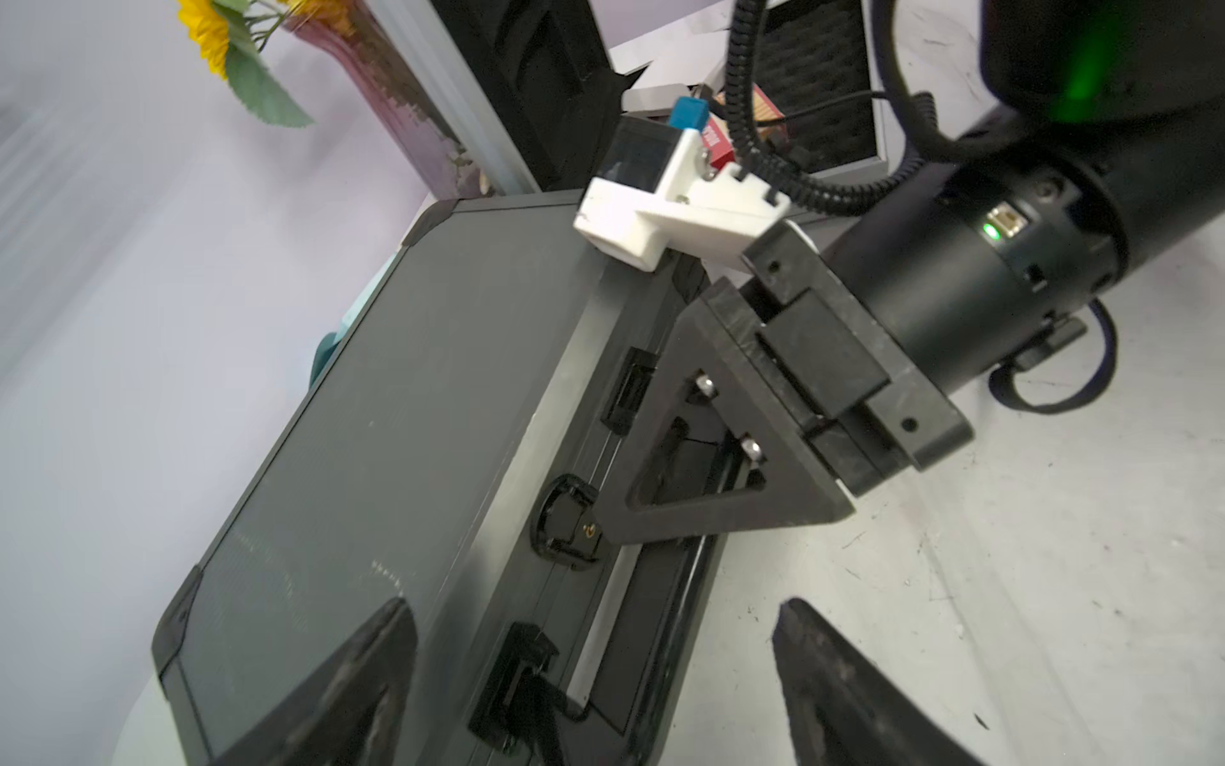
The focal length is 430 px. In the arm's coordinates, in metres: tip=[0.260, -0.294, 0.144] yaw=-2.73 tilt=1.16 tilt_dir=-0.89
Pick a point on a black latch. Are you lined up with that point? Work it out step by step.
Black latch: pixel (518, 678)
Going straight down, the gripper lands at: (761, 658)
Offset right in the picture ~ -0.085 m
Offset up in the picture ~ -0.007 m
Picture right, in the arm's axes = (cos(yaw), sin(yaw)) = (cos(-2.73), sin(-2.73)) = (-0.916, -0.400)
Picture up, in the arm's axes = (-sin(yaw), cos(yaw)) = (0.400, -0.916)
Move = offset right * picture right + offset up * picture up = -0.085 * (-0.916, -0.400) + (-0.007) * (0.400, -0.916) = (0.075, 0.040) m
Target = tip + move = (0.260, -0.294) + (0.075, 0.040) = (0.335, -0.254) m
Distance to move = sqrt(0.075**2 + 0.040**2) = 0.085 m
Lined up (within 0.02 m)? 0.085 >= 0.02, so no
